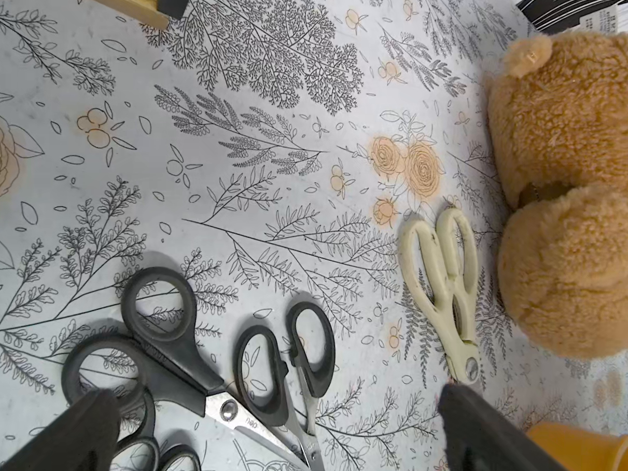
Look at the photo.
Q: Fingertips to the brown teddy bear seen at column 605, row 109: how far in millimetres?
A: 305
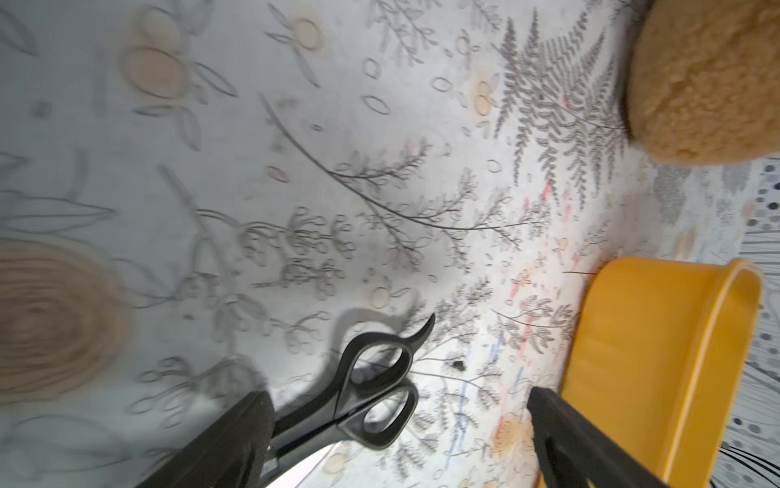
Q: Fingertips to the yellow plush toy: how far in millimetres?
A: 205
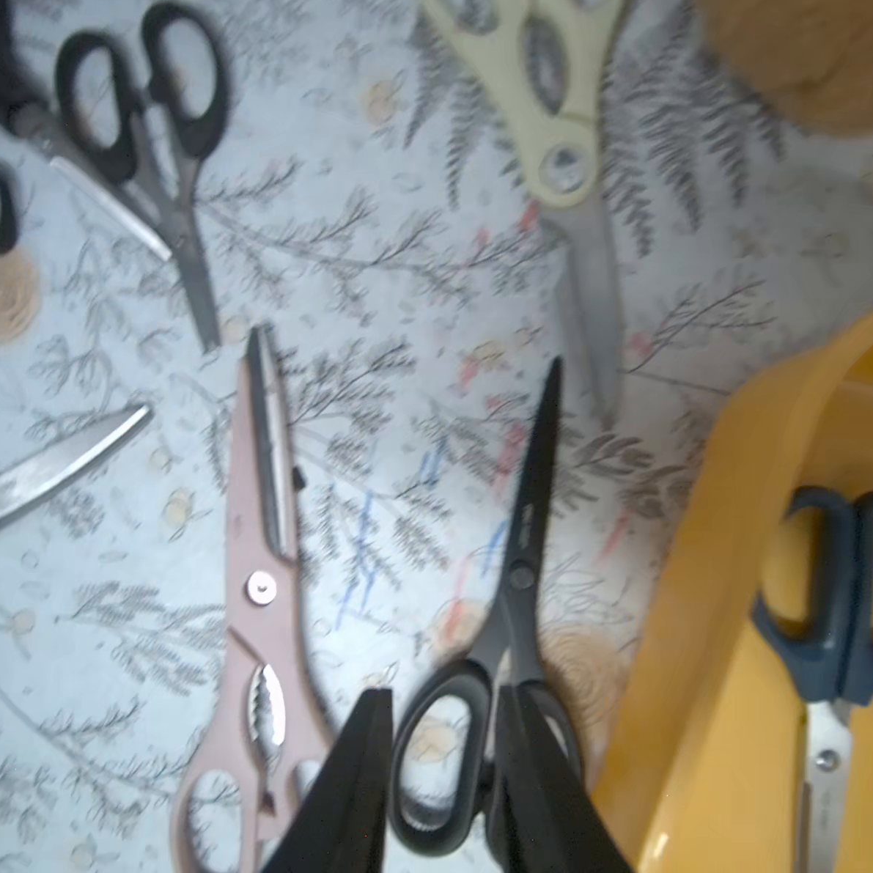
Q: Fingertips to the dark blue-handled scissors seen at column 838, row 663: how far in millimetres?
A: 154
